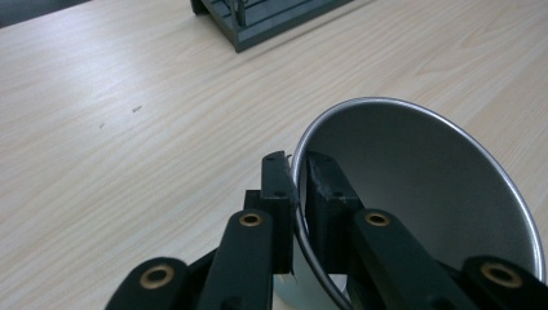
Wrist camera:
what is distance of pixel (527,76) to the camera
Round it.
Roughly 31 centimeters
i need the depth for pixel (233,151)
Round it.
Roughly 24 centimeters
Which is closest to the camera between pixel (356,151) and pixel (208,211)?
Pixel (356,151)
